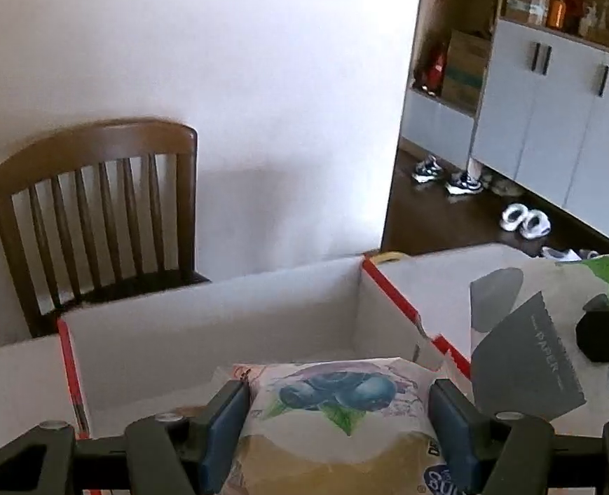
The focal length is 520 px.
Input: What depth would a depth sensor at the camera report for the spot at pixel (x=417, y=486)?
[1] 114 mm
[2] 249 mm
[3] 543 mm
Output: [1] 114 mm
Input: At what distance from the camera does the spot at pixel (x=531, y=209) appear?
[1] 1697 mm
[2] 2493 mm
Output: [2] 2493 mm
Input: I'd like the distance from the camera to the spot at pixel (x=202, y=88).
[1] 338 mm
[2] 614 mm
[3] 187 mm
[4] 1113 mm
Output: [4] 1113 mm
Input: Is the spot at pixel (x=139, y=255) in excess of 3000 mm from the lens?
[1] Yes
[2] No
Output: [2] No
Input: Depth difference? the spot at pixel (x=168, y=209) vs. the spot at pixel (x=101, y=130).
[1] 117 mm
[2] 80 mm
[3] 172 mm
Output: [3] 172 mm
